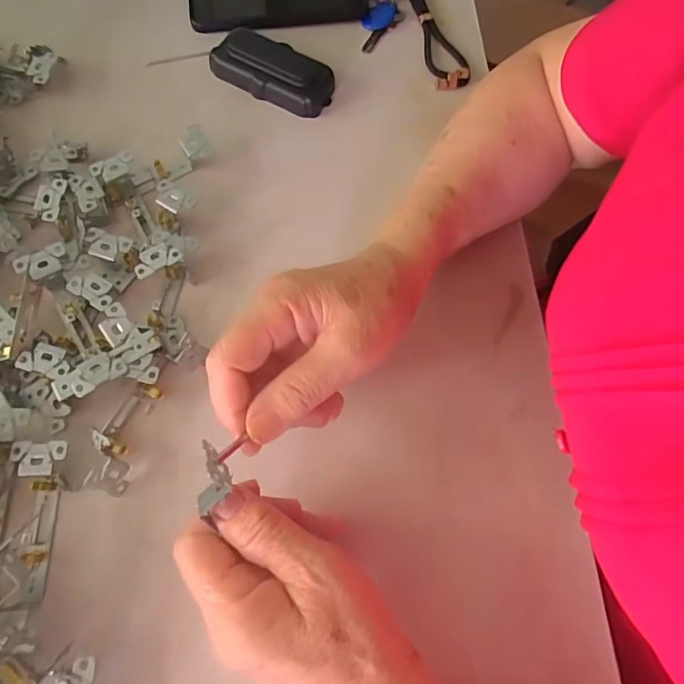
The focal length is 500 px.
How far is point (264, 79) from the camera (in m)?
0.42
